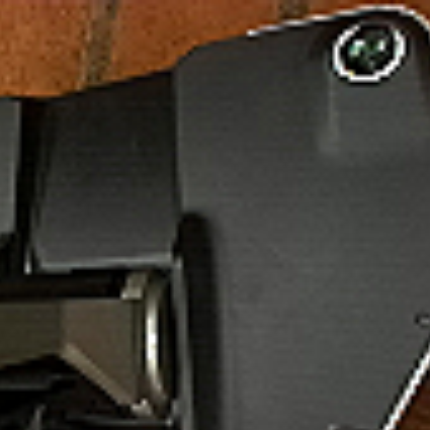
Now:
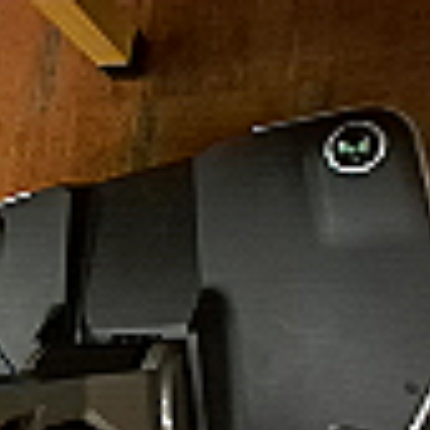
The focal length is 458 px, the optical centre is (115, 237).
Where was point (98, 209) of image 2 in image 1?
[54, 126]
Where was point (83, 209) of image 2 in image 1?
[36, 126]
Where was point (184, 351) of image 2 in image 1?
[168, 281]
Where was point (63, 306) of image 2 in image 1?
[12, 234]
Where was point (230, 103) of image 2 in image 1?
[199, 23]
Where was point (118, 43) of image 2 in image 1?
out of view
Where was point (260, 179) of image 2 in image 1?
[255, 88]
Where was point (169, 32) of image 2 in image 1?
out of view
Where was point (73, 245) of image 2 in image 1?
[24, 165]
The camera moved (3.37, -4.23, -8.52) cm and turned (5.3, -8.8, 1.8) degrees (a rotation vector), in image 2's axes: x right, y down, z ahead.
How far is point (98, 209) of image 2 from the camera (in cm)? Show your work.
In image 1: (54, 126)
Lens distortion: small
Corrected for the turn = (54, 126) rotated by (-5.3, 8.8, -1.8) degrees = (122, 172)
Disparity in y = 172 − 209 = -37 px
Pixels from centre = 172 − 237 = -65 px
Depth = (focal length × move down − pixels from centre × move ahead) / disparity = (458 × (-4.23) − (-65) × (-8.52)) / (-37) = (-1937.34 − 553.8) / (-37) = -2491.14 / (-37) = 67.3 cm
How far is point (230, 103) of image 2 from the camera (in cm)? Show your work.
In image 1: (199, 23)
Lens distortion: small
Corrected for the turn = (199, 23) rotated by (-5.3, 8.8, -1.8) degrees = (263, 62)
Disparity in y = 62 − 103 = -41 px
Pixels from centre = 62 − 237 = -175 px
Depth = (focal length × move down − pixels from centre × move ahead) / disparity = (458 × (-4.23) − (-175) × (-8.52)) / (-41) = (-1937.34 − 1491) / (-41) = -3428.34 / (-41) = 83.6 cm
